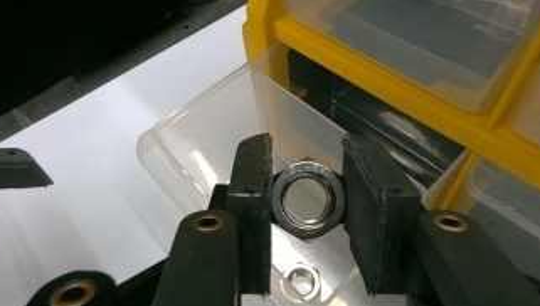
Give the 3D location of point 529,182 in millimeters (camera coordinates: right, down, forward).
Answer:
(99, 11, 137)

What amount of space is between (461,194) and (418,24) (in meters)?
0.087

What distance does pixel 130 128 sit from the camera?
12.84 inches

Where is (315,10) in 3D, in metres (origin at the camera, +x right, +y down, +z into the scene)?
(0.023, -0.071, 0.179)

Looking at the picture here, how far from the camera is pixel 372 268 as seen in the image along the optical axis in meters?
0.079

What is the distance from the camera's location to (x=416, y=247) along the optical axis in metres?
0.070

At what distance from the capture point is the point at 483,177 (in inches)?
5.88

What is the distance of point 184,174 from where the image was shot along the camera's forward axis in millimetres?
163

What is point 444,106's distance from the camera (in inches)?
5.97

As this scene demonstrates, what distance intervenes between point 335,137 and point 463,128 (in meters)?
0.059

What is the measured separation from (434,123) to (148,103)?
0.869 feet

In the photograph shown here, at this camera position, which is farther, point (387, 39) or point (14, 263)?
point (14, 263)

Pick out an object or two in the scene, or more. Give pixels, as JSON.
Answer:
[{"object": "clear plastic drawer bin", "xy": [197, 130]}]

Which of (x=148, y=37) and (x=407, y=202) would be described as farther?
(x=148, y=37)

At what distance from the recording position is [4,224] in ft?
0.916

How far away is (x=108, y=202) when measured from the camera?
0.282 metres

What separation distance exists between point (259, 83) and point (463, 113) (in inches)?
4.18

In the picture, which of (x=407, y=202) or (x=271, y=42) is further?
(x=271, y=42)
